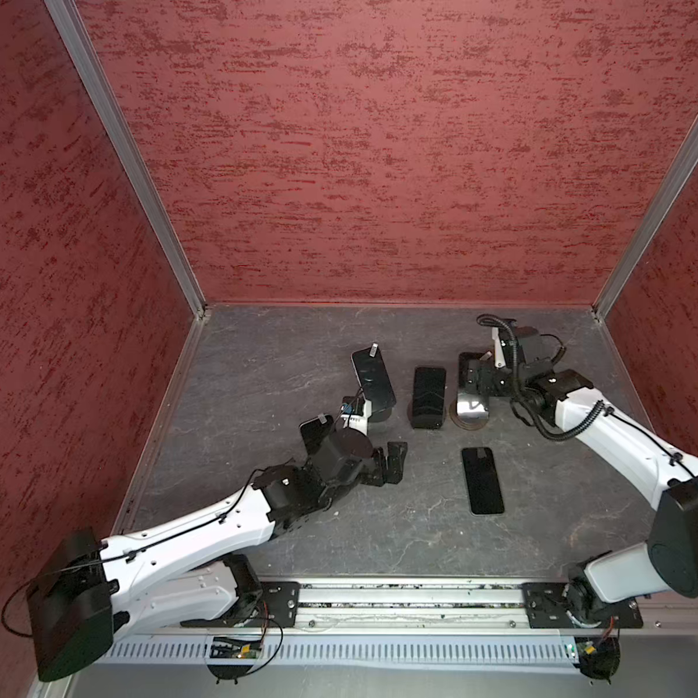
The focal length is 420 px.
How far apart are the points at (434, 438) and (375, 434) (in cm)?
13.6
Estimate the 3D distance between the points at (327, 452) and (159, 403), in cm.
70.6
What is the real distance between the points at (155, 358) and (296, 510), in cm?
70.2
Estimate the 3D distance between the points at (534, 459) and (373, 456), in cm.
44.7
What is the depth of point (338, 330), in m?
1.180
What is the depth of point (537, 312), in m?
1.227
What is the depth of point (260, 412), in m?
1.012
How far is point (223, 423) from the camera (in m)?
0.993
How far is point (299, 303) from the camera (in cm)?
125.9
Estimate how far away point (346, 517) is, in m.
0.856
